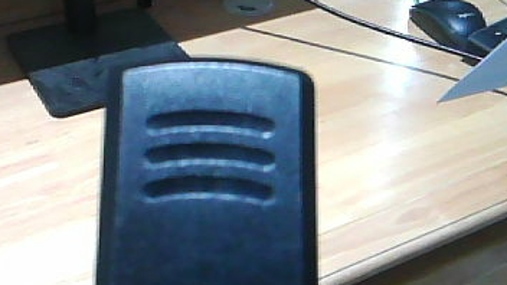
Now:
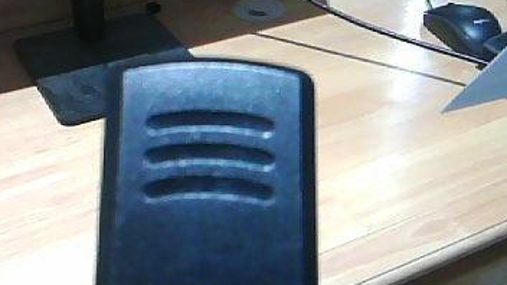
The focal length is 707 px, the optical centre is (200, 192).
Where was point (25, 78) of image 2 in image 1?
[17, 71]
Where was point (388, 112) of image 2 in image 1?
[372, 104]
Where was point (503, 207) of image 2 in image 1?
[484, 196]
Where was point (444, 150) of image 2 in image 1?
[428, 140]
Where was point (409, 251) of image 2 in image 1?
[392, 237]
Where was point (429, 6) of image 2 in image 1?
[416, 1]
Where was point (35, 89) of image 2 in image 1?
[26, 82]
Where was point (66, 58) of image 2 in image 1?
[58, 52]
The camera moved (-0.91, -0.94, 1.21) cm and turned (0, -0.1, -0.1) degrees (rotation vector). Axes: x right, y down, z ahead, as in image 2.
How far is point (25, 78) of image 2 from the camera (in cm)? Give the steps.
Match in image 1: (17, 71)
Lens distortion: small
With the camera's turn undone = (17, 71) rotated by (0, 0.1, 0.1) degrees = (19, 71)
Parallax in y = 71 - 78 = -7 px, too small to triangulate
Depth ≈ 74.9 cm
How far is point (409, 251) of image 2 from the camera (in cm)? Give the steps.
Match in image 1: (392, 237)
Lens distortion: small
With the camera's turn undone = (392, 237) rotated by (0, 0.1, 0.1) degrees = (393, 237)
Parallax in x = 393 - 409 = -16 px
Pixels from centre = 393 - 200 = 193 px
Depth = (focal length * move right - pixels from centre * move ahead) / parallax = (707 * (-0.91) - 193 * 1.21) / (-16) = (-643.37 - 233.53) / (-16) = -876.9 / (-16) = 54.8 cm
